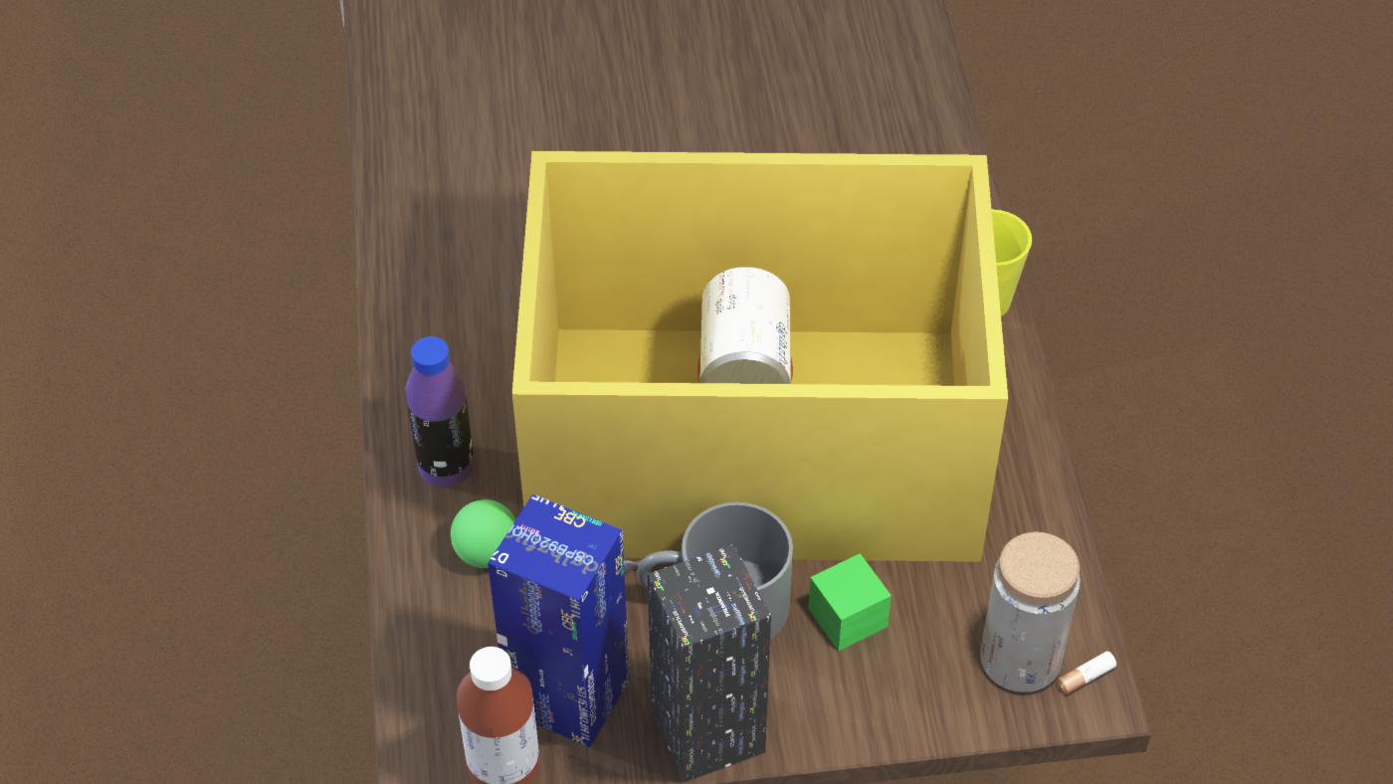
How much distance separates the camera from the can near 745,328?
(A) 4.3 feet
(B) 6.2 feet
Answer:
B
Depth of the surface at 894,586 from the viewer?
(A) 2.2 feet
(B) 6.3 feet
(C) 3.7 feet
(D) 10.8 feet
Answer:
B
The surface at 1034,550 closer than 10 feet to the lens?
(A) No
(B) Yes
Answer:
B
